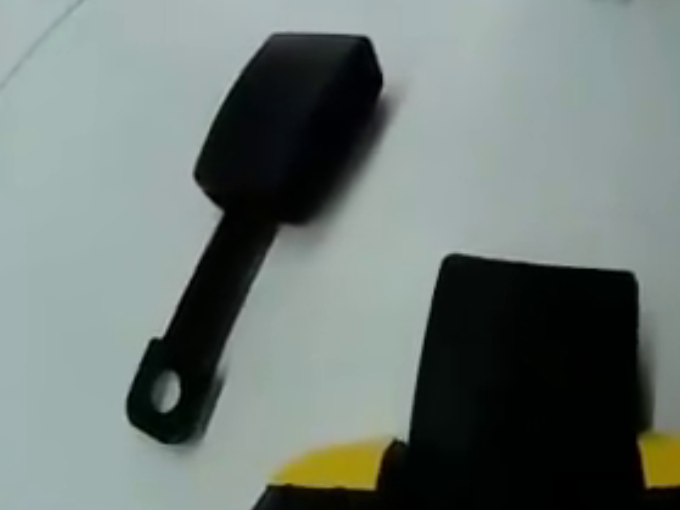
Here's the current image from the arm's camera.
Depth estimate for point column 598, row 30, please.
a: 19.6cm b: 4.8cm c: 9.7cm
a
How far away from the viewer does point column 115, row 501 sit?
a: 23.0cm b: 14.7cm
b
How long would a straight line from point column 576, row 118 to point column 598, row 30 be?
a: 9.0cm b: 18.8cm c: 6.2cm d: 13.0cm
c
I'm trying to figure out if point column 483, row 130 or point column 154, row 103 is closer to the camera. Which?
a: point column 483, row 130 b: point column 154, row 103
a
